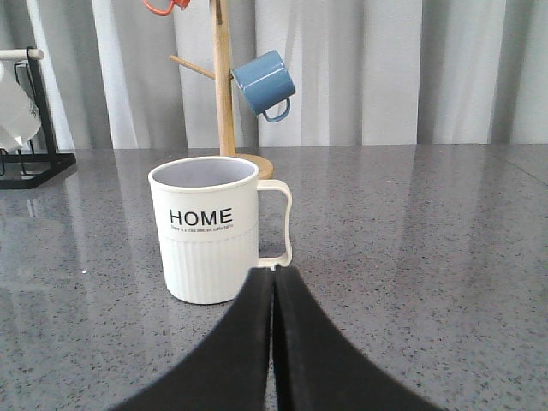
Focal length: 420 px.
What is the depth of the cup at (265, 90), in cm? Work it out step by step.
Actual size ≈ 6.5 cm
Opposite edges: (246, 100), (290, 78)
Size in pixels = √((290 - 246)² + (100 - 78)²) = 49 px
Depth = focal length · actual size / size in pixels = 420 · 6.5 / 49 = 55.7 cm
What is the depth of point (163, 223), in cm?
30.4
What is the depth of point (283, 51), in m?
0.696
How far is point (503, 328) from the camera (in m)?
0.290
